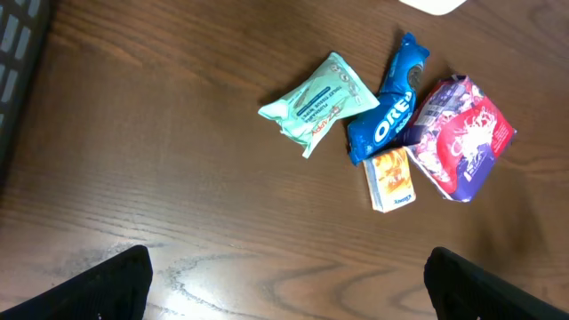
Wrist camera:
Prompt: Relative to the hand, does the pink-and-purple packet fall on the left or right?
Response: Should be right.

Prompt: What's the horizontal offset of the orange box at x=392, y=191 from the tool tip in this view?
Response: About 0.133 m right.

Prompt: How far ahead of the fingertips, along the gripper's axis, is the pink-and-purple packet?
Response: Approximately 0.262 m.

Prompt: What's the along-axis gap between the gripper tips and the orange box?
Response: 0.239 m in the pointing direction.

